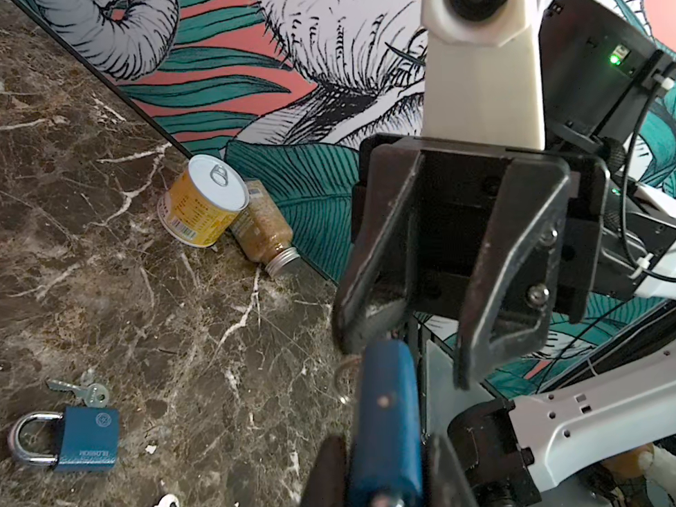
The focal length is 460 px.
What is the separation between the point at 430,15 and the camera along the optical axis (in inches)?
6.13

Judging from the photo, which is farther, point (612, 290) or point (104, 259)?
point (104, 259)

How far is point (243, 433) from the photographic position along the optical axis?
44.2 cm

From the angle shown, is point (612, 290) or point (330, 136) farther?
point (330, 136)

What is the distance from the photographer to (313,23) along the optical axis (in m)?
0.59

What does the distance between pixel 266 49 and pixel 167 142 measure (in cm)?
17.4

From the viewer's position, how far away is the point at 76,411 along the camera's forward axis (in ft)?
1.14

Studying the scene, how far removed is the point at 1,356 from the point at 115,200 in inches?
7.43

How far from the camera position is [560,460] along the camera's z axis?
0.41 metres

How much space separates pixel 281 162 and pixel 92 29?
0.31 meters

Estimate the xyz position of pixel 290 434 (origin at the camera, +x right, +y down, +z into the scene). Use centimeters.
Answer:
(-4.2, 15.8, 47.5)

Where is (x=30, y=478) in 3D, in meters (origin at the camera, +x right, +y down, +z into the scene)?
(-0.185, 0.125, 0.324)

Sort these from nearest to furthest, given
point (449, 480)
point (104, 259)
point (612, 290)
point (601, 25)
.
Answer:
point (449, 480) < point (601, 25) < point (612, 290) < point (104, 259)

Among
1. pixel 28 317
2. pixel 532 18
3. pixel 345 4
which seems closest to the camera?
pixel 532 18

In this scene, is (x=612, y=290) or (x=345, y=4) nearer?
(x=612, y=290)

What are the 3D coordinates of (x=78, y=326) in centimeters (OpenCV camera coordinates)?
(-20.1, 5.0, 39.9)

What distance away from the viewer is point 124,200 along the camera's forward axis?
506mm

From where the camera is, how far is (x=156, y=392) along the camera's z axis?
41.1 cm

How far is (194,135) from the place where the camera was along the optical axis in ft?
2.29

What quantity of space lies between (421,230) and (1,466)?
29.4 centimetres

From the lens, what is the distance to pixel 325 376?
1.822 ft

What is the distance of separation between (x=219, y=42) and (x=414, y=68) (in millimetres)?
267

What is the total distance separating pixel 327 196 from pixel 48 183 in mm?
353
